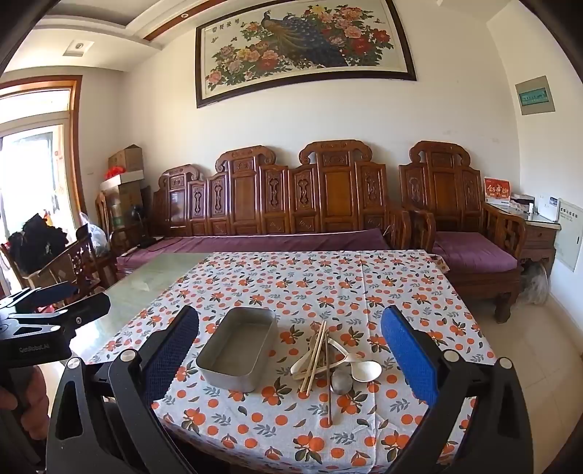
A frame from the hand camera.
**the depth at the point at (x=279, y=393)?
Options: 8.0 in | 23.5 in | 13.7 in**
13.7 in

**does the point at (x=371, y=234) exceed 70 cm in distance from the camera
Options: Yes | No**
Yes

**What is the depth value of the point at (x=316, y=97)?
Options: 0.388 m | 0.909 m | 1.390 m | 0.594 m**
1.390 m

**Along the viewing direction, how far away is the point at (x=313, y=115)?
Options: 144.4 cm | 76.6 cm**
144.4 cm

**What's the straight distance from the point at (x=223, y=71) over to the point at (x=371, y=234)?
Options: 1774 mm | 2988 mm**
1774 mm

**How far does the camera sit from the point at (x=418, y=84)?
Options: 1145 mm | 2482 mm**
1145 mm

